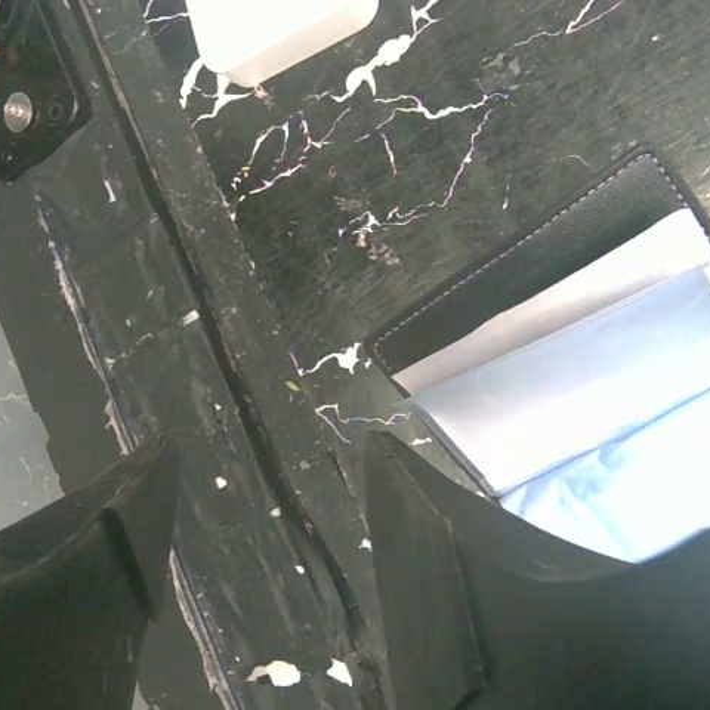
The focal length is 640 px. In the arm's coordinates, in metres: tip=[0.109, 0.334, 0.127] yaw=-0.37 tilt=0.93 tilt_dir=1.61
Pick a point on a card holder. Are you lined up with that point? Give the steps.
Card holder: pixel (636, 193)
Going straight down, the gripper lands at: (409, 398)
Offset right in the picture: about 0.075 m
Offset up in the picture: about 0.063 m
Picture right, in the arm's axes = (cos(yaw), sin(yaw)) = (cos(-0.37), sin(-0.37)) = (0.932, -0.362)
Picture up, in the arm's axes = (-sin(yaw), cos(yaw)) = (0.362, 0.932)
Move = offset right * picture right + offset up * picture up = 0.075 * (0.932, -0.362) + 0.063 * (0.362, 0.932) = (0.093, 0.032) m
Target = tip + move = (0.109, 0.334) + (0.093, 0.032) = (0.202, 0.366) m
Distance to move = sqrt(0.093^2 + 0.032^2) = 0.098 m
Lined up (within 0.02 m)? 0.098 >= 0.02, so no
